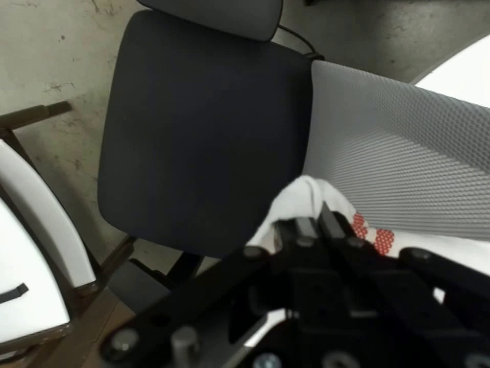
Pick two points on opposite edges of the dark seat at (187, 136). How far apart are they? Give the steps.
Physical size: about 44.9 cm
Opposite edges: (107, 114), (301, 167)
Size in pixels = sqrt((301 - 107)^2 + (167 - 114)^2) = 201 px
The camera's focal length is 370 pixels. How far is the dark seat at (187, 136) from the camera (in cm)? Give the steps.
Depth = focal length * physical size / size in pixels = 370 * 44.9 / 201 = 82.7 cm
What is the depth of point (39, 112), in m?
1.190
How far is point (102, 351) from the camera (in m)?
0.080
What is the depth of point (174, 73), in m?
0.791
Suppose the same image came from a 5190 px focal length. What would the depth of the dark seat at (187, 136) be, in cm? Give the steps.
Depth = focal length * physical size / size in pixels = 5190 * 44.9 / 201 = 1159.4 cm
